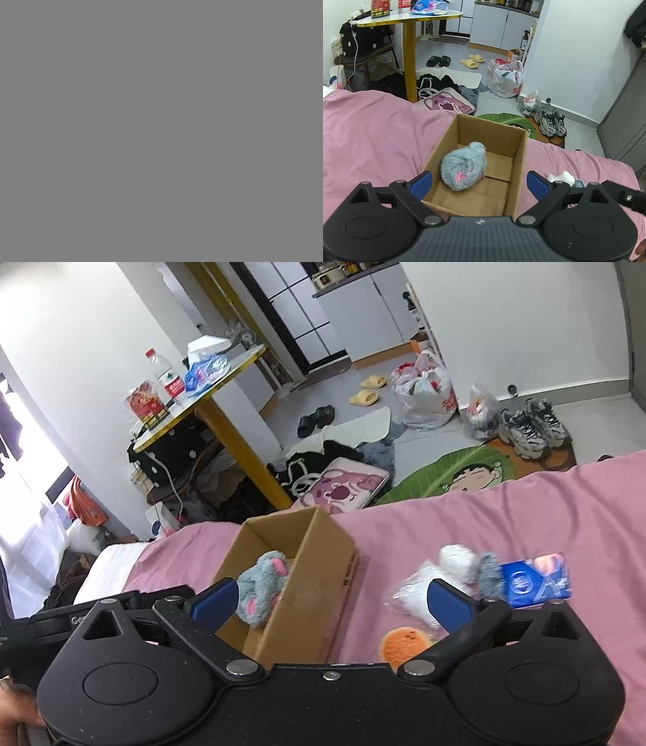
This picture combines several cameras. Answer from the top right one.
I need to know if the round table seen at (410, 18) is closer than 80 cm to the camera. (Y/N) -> Y
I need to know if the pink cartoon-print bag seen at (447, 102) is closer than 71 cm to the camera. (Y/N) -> N
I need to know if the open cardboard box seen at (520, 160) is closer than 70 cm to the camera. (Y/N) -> Y
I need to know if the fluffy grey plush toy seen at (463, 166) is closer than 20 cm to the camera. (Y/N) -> N
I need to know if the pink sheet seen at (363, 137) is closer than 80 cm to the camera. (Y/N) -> Y
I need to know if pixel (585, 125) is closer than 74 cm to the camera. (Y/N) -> N
